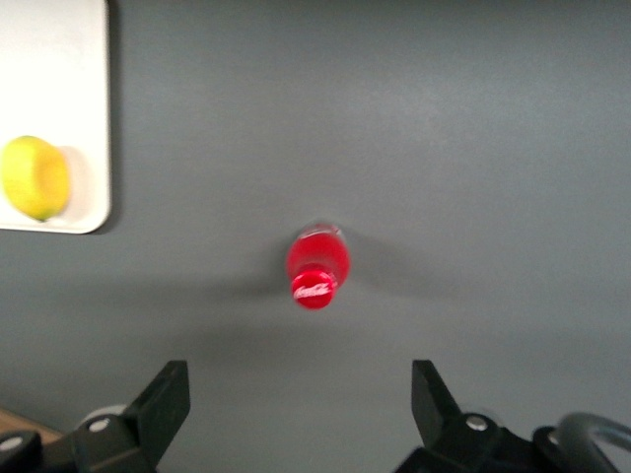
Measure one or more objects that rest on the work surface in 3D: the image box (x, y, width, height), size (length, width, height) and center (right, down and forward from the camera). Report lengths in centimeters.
red Coca-Cola bottle: [286, 223, 65, 86]; [4.8, 4.4, 15.3]; [0.4, 1.7, 33.1] cm

